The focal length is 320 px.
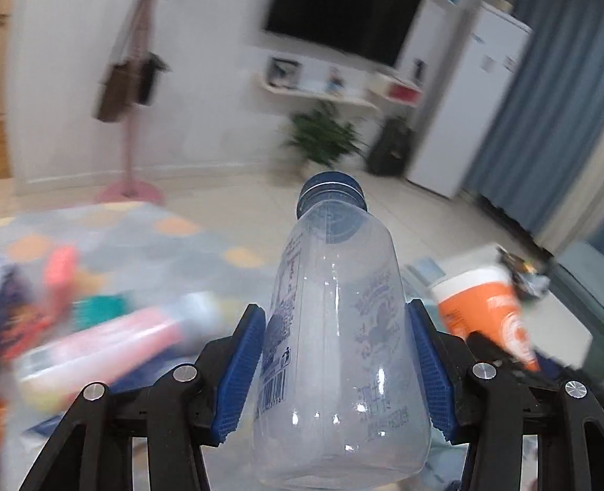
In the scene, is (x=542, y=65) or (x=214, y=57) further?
(x=542, y=65)

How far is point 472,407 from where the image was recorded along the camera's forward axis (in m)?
0.066

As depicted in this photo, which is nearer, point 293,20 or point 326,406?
point 326,406

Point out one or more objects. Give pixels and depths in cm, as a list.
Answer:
- white fridge (481, 102): 208.5 cm
- black television (342, 0): 145.7 cm
- potted plant (323, 140): 193.1 cm

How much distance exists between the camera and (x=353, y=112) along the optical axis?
2.200 m

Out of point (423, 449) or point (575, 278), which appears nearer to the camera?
point (423, 449)

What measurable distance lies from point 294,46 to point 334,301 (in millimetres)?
1920

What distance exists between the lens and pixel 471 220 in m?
2.393

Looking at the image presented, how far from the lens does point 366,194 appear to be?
2.189 meters

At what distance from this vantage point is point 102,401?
0.065m

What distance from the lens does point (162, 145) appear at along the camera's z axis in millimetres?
1668

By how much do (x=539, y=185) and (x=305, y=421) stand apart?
2.870 metres

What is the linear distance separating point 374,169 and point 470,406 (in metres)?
2.641

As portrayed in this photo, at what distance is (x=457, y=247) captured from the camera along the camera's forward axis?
2019 mm

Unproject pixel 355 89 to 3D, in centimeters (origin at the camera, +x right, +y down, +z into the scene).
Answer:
(36.0, -108.8, 205.6)

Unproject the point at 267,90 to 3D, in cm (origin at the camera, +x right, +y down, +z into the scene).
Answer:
(-22.5, -91.2, 176.3)

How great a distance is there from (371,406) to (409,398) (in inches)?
0.50

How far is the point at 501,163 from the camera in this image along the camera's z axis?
93.81 inches
